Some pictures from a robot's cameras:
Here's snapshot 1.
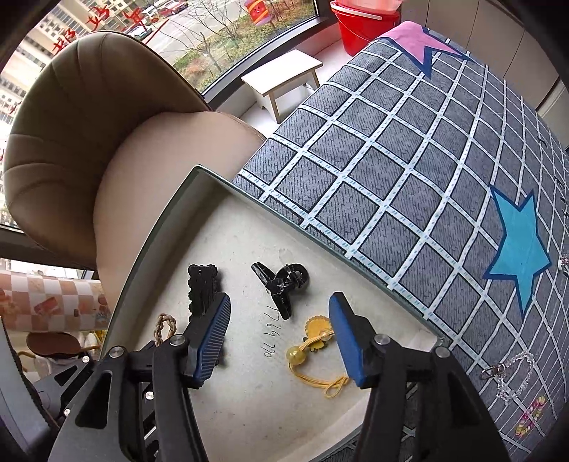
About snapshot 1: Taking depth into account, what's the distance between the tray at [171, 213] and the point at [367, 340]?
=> ~159 millimeters
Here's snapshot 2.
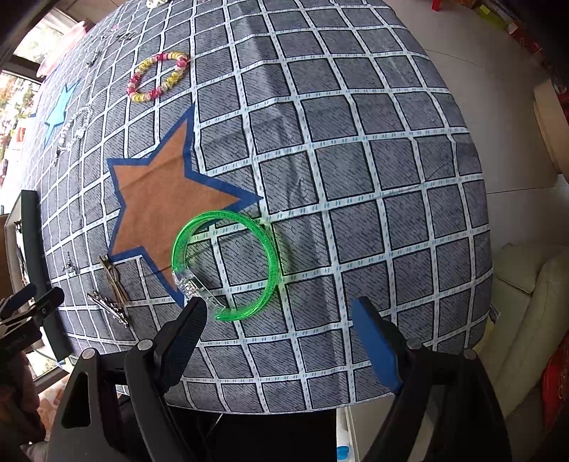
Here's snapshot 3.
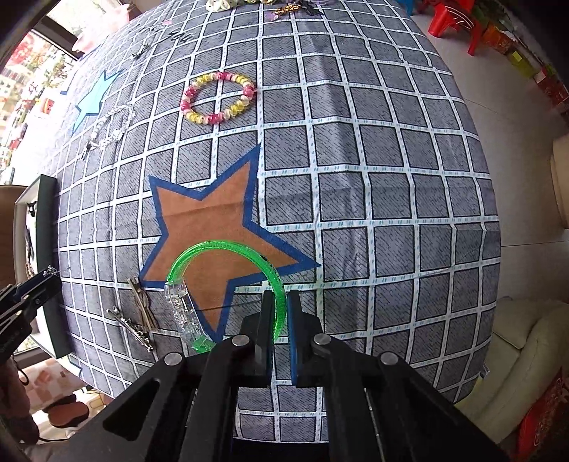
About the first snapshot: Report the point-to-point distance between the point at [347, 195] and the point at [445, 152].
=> 108 millimeters or so.
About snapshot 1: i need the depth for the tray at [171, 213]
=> Estimated at 158 millimeters.
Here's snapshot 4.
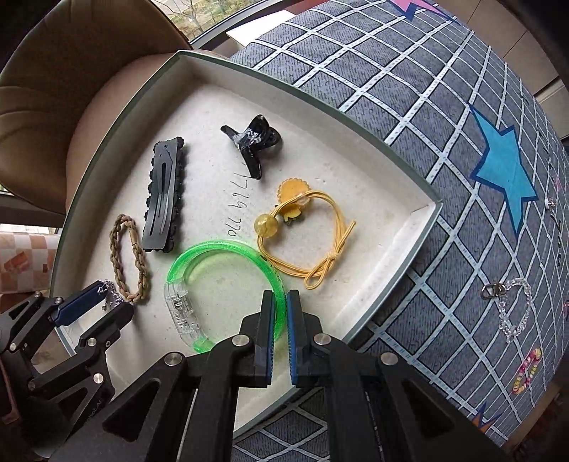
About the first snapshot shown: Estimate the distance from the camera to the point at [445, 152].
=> It's about 141 millimeters away.
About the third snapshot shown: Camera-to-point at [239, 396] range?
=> That's 163 millimeters.
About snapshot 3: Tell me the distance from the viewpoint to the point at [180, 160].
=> Depth: 170 millimeters.
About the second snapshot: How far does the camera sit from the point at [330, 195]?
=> Roughly 139 millimeters from the viewpoint.
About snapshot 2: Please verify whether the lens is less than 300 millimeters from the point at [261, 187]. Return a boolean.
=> True
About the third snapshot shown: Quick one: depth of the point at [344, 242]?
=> About 153 millimeters.
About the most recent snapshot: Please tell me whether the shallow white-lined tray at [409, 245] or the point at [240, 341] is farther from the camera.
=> The shallow white-lined tray at [409, 245] is the farther one.
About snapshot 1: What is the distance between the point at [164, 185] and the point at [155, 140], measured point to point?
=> It's about 141 millimeters.
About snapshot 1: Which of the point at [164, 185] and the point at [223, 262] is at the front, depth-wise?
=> The point at [223, 262] is in front.
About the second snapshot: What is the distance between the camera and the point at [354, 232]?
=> 140 millimeters from the camera.
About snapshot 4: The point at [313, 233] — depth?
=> 128 millimeters from the camera.
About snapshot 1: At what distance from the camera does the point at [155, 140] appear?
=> Maybe 397 millimeters.
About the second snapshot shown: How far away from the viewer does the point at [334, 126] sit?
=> Roughly 135 millimeters.
